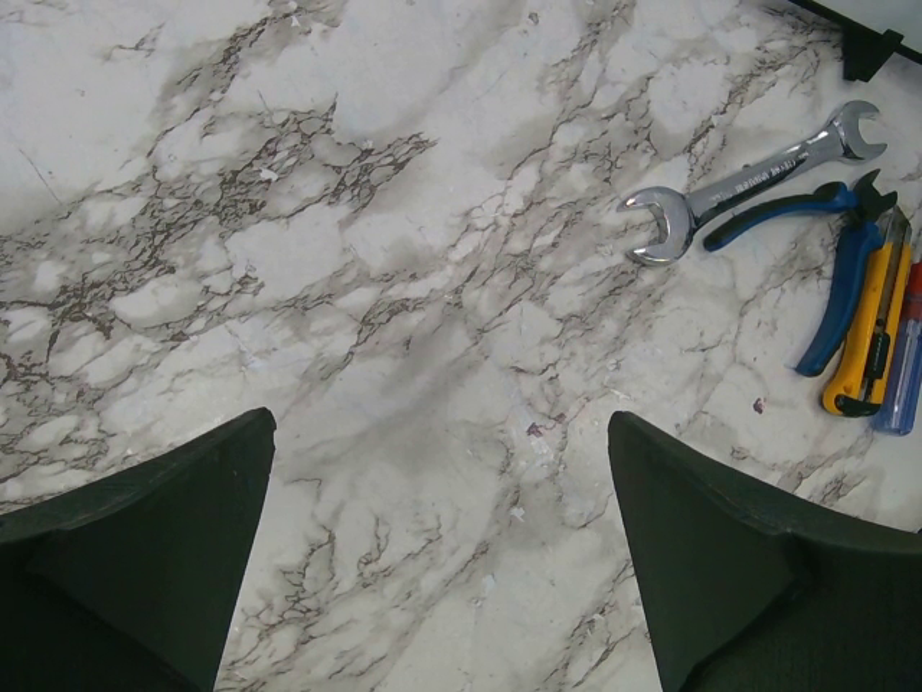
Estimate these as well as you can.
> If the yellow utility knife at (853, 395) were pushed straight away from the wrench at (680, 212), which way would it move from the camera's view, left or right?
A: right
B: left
A: right
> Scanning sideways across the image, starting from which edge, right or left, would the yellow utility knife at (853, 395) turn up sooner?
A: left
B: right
B: right
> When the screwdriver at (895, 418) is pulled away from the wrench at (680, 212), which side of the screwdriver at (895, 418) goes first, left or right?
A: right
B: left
A: right
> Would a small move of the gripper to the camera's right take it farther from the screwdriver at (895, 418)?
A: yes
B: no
B: no
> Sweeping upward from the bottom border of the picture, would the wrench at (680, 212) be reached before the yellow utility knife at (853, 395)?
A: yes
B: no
B: no
